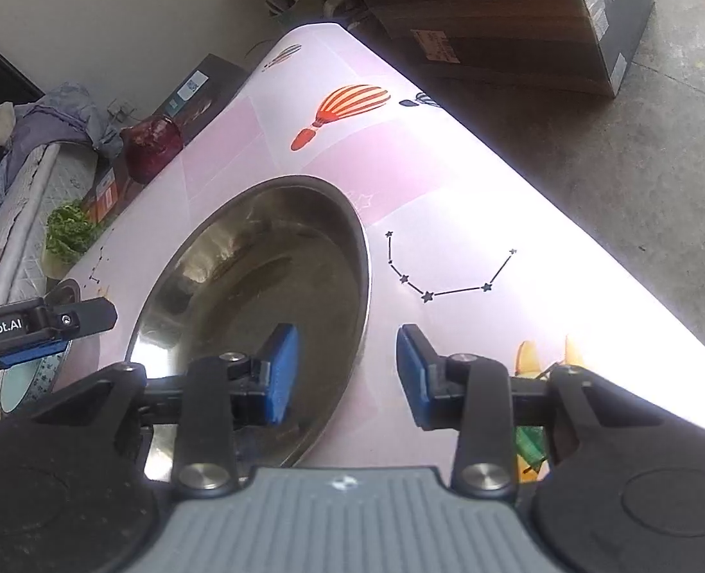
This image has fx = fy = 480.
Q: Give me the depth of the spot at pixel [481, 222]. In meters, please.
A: 0.232 m
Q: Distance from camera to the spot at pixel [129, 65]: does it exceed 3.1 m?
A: No
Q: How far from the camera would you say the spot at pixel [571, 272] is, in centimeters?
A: 19.8 cm
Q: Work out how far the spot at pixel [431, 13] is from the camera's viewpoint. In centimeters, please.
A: 87.9 cm
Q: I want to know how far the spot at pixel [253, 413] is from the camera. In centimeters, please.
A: 9.5 cm
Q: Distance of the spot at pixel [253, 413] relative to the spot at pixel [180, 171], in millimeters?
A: 433 mm
